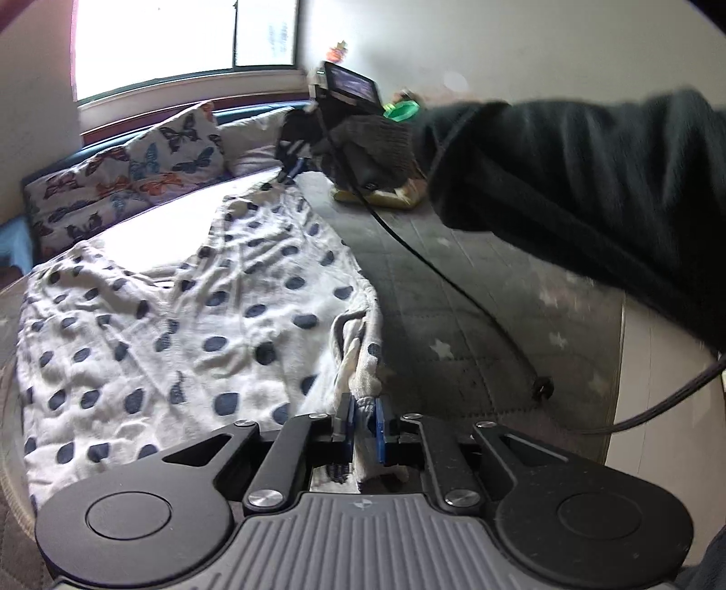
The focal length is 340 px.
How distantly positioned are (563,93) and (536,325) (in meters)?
1.866

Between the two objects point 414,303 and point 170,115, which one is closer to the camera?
point 414,303

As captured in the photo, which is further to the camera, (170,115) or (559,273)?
(170,115)

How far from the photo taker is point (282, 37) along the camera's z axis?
2.192 meters

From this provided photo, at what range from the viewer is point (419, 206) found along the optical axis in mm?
508

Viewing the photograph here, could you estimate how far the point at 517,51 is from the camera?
1.331 meters

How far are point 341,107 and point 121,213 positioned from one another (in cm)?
140.7

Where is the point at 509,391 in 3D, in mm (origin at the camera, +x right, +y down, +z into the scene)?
(107, 53, 230)

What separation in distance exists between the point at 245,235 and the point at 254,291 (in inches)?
4.90

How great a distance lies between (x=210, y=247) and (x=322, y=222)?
14.7cm

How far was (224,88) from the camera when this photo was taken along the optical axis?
6.566 ft

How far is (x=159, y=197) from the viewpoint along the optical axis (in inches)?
52.71

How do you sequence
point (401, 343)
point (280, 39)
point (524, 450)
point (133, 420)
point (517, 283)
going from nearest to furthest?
point (524, 450) → point (133, 420) → point (401, 343) → point (517, 283) → point (280, 39)

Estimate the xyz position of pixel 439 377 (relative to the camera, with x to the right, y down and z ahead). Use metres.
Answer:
(0.054, 0.041, 0.239)

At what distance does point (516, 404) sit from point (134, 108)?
8.616ft

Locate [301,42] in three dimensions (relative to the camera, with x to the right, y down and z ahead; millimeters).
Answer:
(-592, -2584, 2283)

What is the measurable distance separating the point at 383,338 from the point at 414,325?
3.3cm

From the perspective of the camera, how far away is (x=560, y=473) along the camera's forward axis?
0.199 ft

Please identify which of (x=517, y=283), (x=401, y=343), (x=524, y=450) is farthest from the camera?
(x=517, y=283)

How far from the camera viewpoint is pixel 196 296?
0.296 metres

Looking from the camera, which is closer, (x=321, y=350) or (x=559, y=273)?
(x=321, y=350)

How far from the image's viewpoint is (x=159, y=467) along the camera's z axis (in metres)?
0.062

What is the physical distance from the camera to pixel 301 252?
366 mm
